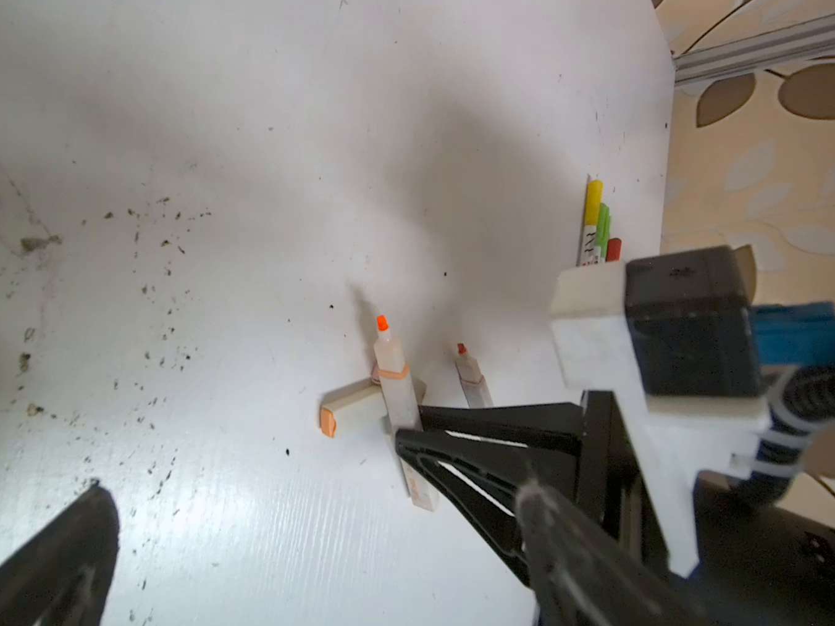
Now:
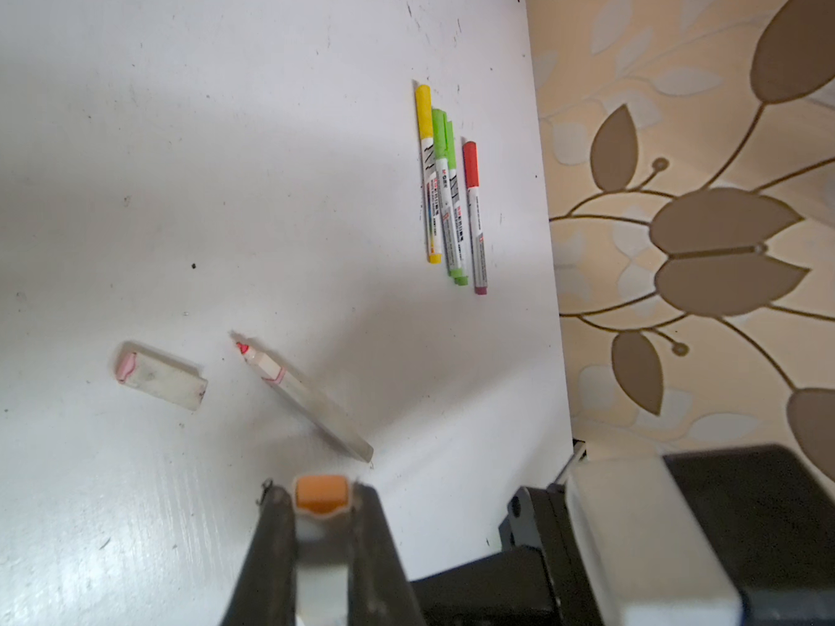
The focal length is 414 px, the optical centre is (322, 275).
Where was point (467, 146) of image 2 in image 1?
[612, 241]
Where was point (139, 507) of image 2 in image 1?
[383, 445]
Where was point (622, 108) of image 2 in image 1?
[746, 248]
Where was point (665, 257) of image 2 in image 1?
hidden
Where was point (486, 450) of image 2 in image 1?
hidden
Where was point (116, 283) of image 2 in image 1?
[409, 269]
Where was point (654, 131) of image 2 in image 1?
[776, 277]
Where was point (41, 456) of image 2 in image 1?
[352, 378]
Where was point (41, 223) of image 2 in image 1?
[387, 211]
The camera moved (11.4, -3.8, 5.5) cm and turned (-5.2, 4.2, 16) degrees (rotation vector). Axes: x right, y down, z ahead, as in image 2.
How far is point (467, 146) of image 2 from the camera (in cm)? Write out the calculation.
Match in image 1: (612, 241)
Lens distortion: small
Without the rotation = (612, 241) rotated by (5.2, -4.2, -16) degrees = (550, 133)
Parallax in x = 550 − 467 = 83 px
Pixels from centre = 550 − 322 = 228 px
Depth = (focal length × move right − pixels from centre × move ahead) / parallax = (414 × 11.4 − 228 × 5.5) / 83 = (4719.6 − 1254) / 83 = 3465.6 / 83 = 41.8 cm
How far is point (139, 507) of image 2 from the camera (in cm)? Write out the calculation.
Match in image 1: (383, 445)
Lens distortion: small, but non-square pixels can throw off triangulation
Depth ≈ 17.6 cm
